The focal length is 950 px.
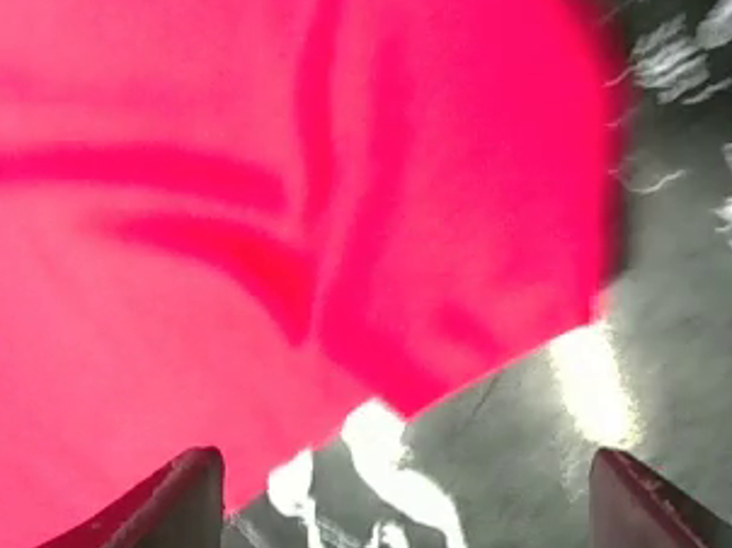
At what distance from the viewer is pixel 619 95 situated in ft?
0.666

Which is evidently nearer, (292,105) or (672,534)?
(672,534)

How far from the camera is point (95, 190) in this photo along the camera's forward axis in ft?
0.940

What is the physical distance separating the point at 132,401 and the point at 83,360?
0.071 feet

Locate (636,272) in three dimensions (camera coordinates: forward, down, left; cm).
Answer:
(21.6, 0.0, -6.2)

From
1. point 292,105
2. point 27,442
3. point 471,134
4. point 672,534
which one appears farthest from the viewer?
point 27,442

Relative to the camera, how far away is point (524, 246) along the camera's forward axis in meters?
0.226

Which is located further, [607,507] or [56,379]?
[56,379]

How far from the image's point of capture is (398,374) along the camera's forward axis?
259 millimetres

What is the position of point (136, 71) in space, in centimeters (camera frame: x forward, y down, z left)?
(26.3, -5.4, 6.1)

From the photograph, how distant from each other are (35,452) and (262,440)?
110mm

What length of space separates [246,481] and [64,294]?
0.276 ft

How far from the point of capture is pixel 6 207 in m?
0.308

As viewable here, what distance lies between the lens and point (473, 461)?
26.0 cm

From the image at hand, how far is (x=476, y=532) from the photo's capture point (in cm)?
27.0

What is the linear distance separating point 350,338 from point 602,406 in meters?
0.071

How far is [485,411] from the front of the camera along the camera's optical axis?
251 millimetres

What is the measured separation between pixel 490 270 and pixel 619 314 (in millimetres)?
33

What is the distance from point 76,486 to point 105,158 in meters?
0.135

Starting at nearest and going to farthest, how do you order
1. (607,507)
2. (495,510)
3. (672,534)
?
(672,534) < (607,507) < (495,510)

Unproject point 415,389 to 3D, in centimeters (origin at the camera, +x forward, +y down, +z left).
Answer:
(25.8, 3.2, -1.4)

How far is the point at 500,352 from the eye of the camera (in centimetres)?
24.0
